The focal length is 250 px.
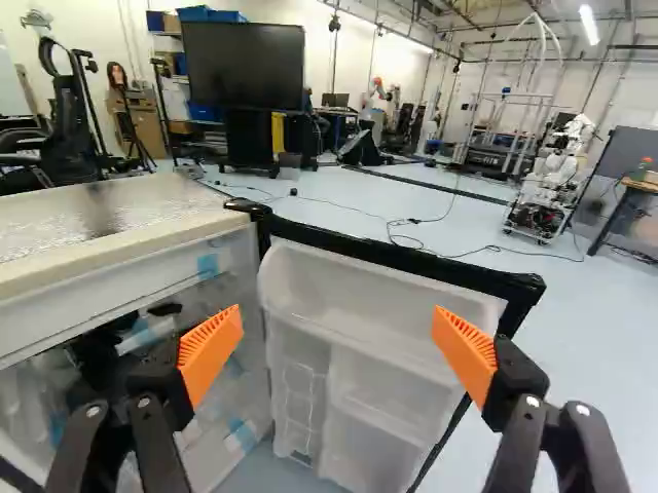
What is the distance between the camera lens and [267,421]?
72.6 centimetres

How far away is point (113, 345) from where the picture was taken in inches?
23.92

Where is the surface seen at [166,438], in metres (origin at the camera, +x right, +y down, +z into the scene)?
(-0.064, 0.066, 0.089)

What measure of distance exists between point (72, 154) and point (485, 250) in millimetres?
3027

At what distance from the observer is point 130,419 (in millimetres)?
97

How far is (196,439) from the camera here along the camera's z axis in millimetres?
736

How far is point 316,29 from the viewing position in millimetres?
5671

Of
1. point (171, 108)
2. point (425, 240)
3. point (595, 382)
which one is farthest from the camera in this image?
point (171, 108)

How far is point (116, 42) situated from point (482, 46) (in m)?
8.582

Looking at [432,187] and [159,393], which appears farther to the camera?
[432,187]

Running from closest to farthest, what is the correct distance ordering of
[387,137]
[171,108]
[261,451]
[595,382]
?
1. [261,451]
2. [595,382]
3. [171,108]
4. [387,137]

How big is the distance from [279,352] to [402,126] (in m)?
8.830

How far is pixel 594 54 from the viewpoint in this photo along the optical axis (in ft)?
16.828

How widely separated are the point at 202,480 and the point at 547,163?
3.124 meters

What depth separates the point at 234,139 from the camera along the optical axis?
3.754 meters

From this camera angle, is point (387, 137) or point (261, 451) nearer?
point (261, 451)

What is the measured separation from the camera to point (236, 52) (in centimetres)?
322.0

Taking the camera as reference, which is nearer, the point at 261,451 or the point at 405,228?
the point at 261,451

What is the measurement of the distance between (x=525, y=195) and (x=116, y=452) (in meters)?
3.211

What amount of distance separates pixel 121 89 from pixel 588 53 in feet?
29.391

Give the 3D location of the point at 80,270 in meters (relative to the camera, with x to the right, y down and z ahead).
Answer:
(-0.320, 0.016, 0.298)

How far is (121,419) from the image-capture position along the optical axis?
0.100 metres

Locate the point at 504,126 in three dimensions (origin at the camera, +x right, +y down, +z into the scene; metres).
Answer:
(3.989, -3.173, 5.859)
